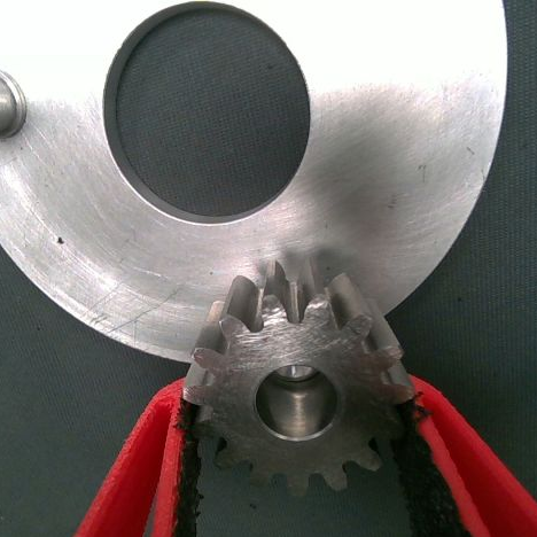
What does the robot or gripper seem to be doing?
It seems to be holding a metal gear over a round metal plate, perhaps to assemble them.
From this vantage point, how far off is the thing located at <296, 384>? Measure in cm.
8.6
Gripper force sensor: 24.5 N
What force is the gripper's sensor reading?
The gripper's force sensor reads 24.5 N.
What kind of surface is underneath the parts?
They are over a dark grey, finely textured surface.
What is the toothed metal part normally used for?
It is a gear, normally used to pass turning motion from one part of a machine to another.
Exceeds 4.9 centimetres in width: the thing located at <296, 384>?
no
